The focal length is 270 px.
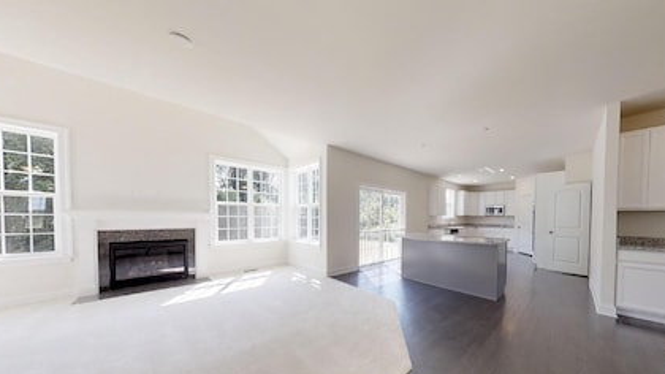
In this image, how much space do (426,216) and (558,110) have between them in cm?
485

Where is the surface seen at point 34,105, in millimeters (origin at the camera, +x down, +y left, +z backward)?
(-962, 3791, -4791)

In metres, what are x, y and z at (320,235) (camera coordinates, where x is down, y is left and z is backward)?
(1.05, 0.08, -5.55)

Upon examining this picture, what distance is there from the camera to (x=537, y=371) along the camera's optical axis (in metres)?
1.71

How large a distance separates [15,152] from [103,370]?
3787mm

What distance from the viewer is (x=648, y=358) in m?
1.68

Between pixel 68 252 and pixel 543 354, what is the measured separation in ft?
20.6

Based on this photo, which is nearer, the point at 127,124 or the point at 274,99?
the point at 274,99

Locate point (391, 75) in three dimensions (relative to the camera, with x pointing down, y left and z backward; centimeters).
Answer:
(-108, -69, -289)

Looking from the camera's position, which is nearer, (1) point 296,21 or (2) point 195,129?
(1) point 296,21

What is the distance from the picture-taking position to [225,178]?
6.13m

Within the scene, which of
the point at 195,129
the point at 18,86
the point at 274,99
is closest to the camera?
the point at 274,99

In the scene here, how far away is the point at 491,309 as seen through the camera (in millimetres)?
3049

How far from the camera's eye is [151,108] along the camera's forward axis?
5398mm

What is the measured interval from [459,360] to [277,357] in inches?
62.1

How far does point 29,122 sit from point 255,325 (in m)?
4.17

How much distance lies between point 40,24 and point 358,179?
4351mm

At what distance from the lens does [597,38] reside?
6.37 feet

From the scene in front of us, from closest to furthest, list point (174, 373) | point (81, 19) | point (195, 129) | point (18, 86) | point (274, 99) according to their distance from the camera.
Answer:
point (174, 373) → point (81, 19) → point (274, 99) → point (18, 86) → point (195, 129)

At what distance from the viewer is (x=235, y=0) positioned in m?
2.27

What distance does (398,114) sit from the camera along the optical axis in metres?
3.84

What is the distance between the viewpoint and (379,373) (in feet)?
6.35

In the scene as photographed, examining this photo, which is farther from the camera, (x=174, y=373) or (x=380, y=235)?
(x=380, y=235)
